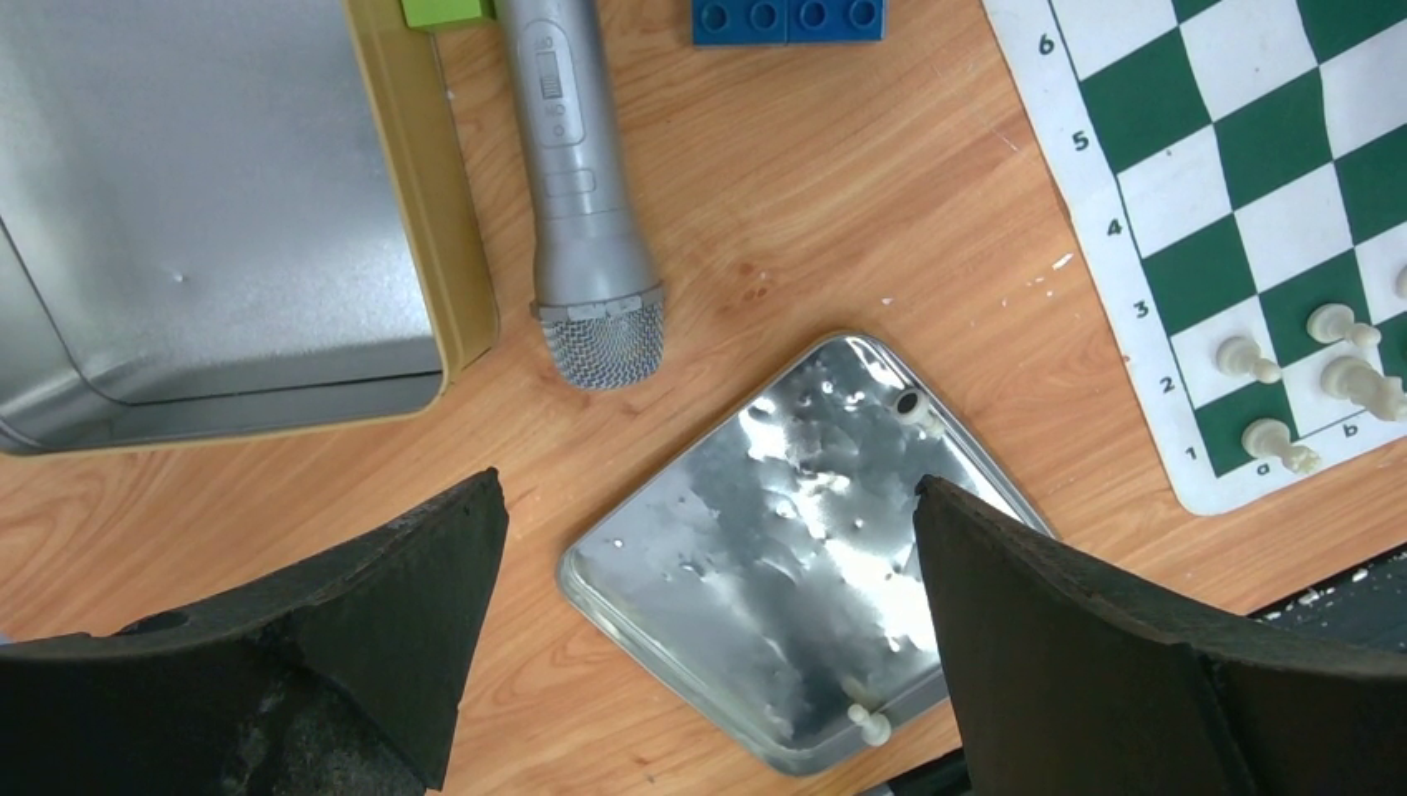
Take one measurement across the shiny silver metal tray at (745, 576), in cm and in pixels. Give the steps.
True span ≈ 19.2 cm
Edges: (677, 690), (973, 439)
Span in the image = sqrt((973 - 677)^2 + (690 - 439)^2) = 388 px
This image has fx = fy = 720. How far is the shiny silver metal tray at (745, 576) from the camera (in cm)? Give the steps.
Depth = focal length * true span / span in the image = 720 * 19.2 / 388 = 35.6 cm
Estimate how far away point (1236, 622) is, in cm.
7.9
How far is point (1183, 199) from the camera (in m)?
0.271
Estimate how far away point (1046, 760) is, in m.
0.091
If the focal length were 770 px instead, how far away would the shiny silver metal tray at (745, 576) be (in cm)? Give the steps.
Depth = focal length * true span / span in the image = 770 * 19.2 / 388 = 38.1 cm
